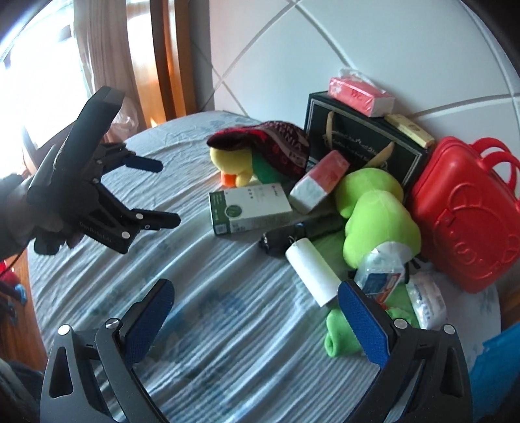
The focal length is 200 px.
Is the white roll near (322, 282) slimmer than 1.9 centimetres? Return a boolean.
False
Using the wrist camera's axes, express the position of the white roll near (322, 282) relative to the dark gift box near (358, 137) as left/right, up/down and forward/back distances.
Left 11.7 centimetres; down 25.7 centimetres; back 8.7 centimetres.
